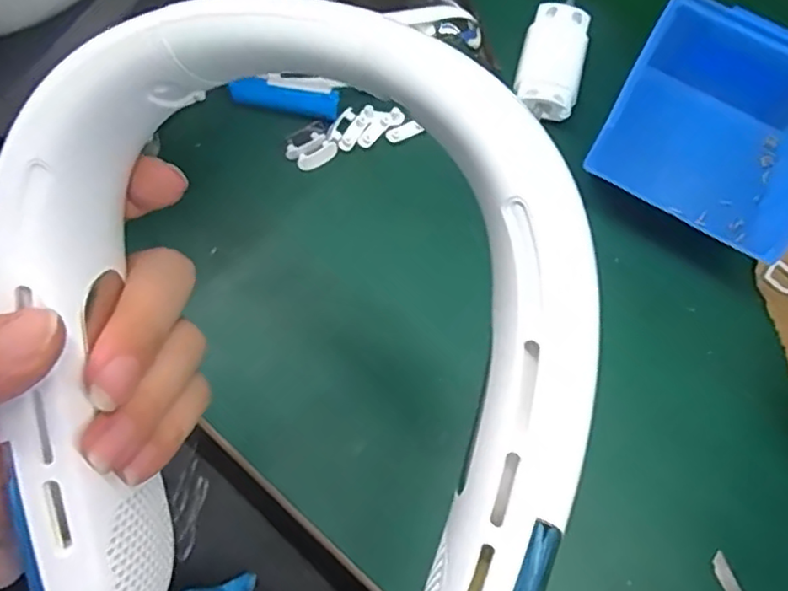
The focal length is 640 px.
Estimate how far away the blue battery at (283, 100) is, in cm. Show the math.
Edge pixels: (227, 89), (338, 107)
True size ≈ 7.1 cm
Size in the image = √((338 - 227)² + (107 - 89)²) = 112 px
Depth = focal length × true size / size in the image = 640 × 7.1 / 112 = 40.6 cm
